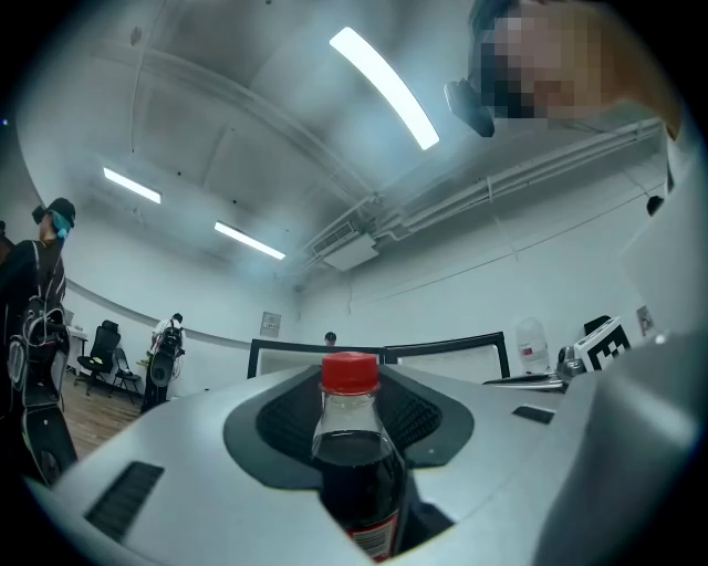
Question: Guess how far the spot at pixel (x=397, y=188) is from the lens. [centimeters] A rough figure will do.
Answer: 223 cm

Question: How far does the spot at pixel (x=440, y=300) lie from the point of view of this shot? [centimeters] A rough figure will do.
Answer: 215 cm

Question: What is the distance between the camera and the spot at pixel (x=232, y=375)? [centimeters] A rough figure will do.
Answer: 265 cm

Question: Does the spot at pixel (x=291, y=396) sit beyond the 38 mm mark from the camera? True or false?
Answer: True

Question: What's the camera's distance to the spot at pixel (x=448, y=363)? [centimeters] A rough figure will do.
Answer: 46 cm

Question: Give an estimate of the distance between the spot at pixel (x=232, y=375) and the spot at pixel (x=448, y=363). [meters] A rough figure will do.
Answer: 3.83 m

